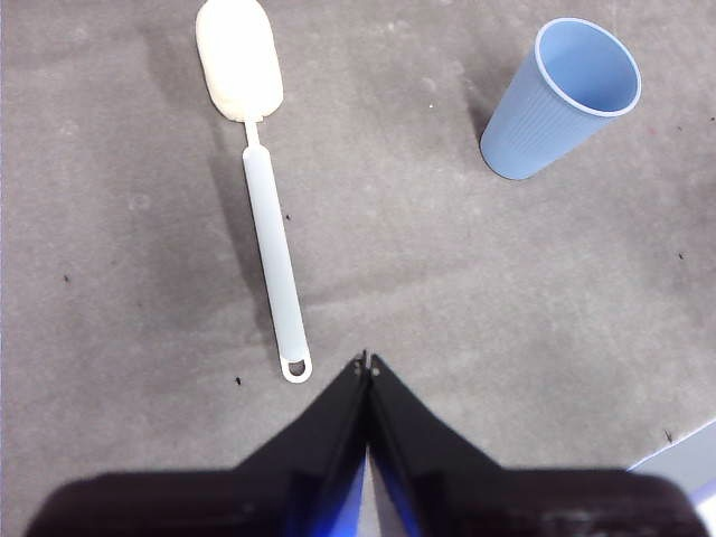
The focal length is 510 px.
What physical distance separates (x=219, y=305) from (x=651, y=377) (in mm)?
333

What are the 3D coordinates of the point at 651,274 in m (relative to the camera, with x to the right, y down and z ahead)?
(0.244, 0.005, 0.438)

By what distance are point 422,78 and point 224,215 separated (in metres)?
0.22

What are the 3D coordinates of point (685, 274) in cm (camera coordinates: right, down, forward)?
(27.9, 0.5, 44.8)

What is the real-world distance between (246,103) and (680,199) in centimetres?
40.2

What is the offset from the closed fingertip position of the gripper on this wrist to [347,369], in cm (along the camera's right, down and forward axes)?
(-0.6, -0.6, -0.2)

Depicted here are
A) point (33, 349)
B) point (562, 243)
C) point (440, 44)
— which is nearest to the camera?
point (33, 349)

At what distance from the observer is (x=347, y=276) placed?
1.202 ft

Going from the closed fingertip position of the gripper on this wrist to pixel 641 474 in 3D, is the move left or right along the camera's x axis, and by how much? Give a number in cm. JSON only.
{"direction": "right", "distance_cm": 3.0}

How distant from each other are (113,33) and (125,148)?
0.10 m

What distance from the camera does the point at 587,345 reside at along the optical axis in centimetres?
39.7

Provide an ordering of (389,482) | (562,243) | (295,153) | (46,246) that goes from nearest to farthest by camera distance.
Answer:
1. (389,482)
2. (46,246)
3. (295,153)
4. (562,243)

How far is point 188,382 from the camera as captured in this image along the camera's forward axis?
1.029ft

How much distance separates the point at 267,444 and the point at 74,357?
10.53 inches

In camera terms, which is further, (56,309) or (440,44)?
(440,44)

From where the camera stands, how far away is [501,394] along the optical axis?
1.195ft

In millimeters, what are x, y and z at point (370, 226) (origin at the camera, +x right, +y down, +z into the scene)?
(3, -33, 386)

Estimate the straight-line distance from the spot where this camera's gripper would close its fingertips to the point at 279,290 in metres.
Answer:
0.22

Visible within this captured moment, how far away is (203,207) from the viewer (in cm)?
35.8

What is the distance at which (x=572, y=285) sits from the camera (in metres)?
0.41

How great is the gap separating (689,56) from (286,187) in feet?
1.61

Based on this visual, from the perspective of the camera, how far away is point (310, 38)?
439 mm

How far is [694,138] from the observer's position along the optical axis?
0.52m

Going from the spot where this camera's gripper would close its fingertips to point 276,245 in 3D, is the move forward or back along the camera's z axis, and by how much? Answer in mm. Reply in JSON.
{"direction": "forward", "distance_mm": 217}

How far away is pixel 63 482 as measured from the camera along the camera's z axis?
0.917ft

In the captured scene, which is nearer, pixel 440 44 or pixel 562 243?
pixel 562 243

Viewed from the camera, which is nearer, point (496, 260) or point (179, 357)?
point (179, 357)
